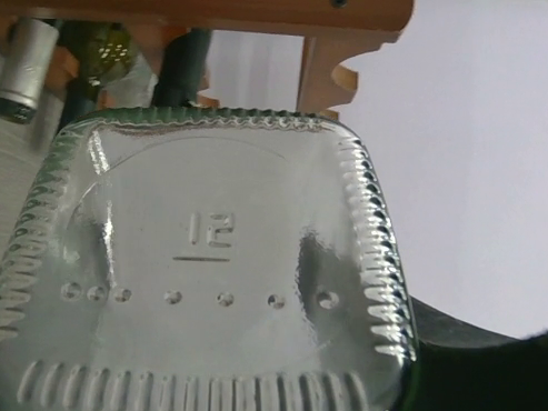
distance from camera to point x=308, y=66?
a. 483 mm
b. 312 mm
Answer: b.
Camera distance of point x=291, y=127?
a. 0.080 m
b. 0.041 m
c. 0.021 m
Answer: a.
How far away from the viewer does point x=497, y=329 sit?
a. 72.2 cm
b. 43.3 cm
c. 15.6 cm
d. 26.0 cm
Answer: a.
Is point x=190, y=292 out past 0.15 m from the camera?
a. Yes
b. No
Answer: b.
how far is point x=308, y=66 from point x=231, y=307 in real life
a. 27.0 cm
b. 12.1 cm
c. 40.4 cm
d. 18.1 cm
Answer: a.
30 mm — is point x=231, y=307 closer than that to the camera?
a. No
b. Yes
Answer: a.
